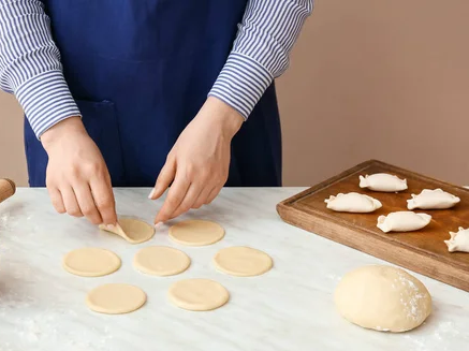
For the log: distance between the ball of dough at pixel <382, 298> and the dumpling on tray at pixel <433, 200>?
(A) 0.99 meters
(B) 0.32 meters
(C) 0.18 meters
(D) 0.56 meters
Answer:
(B)
How far into the scene is the dumpling on tray at pixel <433, 200>, counting from the camera?
(A) 0.59 meters
(B) 1.58 meters
(C) 2.58 meters
(D) 0.97 meters
Answer:
(B)
how far away is the shirt cuff at pixel <46, 101> from the point at <158, 258>
(A) 0.18 meters
(B) 0.29 meters
(C) 0.47 meters
Answer:
(B)
distance from camera to the point at <69, 280>?
(A) 1.42 meters
(B) 2.88 meters
(C) 5.87 meters
Answer:
(A)
Please compare the ball of dough at pixel <382, 298> and the shirt cuff at pixel <46, 101> and say which is nearer to the camera.
(A) the ball of dough
(B) the shirt cuff
Answer:
(A)
camera to the point at <158, 258> longer than camera to the point at <86, 34>?
(A) No
(B) Yes
Answer:
(A)
